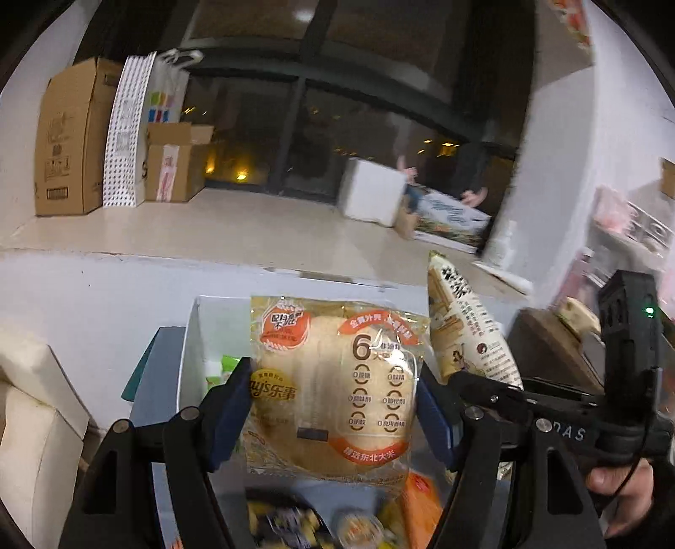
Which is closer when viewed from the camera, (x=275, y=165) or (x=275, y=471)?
(x=275, y=471)

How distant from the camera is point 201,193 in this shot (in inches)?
26.68

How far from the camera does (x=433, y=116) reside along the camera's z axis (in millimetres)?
748

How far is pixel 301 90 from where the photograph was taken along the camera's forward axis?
25.46 inches

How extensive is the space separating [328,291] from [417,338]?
1.041 ft

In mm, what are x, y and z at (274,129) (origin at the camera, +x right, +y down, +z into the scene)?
(-192, -542, 722)

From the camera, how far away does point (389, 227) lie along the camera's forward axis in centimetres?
78.9

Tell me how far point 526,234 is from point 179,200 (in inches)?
39.97

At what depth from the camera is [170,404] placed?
0.879 ft

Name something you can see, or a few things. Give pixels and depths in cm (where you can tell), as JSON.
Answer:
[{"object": "see-through yellow snack bag", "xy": [333, 388]}, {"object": "white box", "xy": [190, 338], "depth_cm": 24.3}]

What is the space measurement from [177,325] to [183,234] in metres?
0.166

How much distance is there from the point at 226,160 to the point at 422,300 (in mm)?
754

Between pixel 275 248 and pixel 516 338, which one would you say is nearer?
pixel 275 248

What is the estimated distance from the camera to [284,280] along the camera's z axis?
39.1 centimetres

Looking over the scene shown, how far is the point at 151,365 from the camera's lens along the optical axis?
1.008ft

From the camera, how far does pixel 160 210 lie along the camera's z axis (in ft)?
1.608

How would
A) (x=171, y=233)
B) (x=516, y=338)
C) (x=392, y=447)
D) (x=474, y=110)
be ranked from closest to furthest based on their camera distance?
1. (x=392, y=447)
2. (x=171, y=233)
3. (x=516, y=338)
4. (x=474, y=110)

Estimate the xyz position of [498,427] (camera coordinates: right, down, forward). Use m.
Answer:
(0.051, 0.042, 0.061)
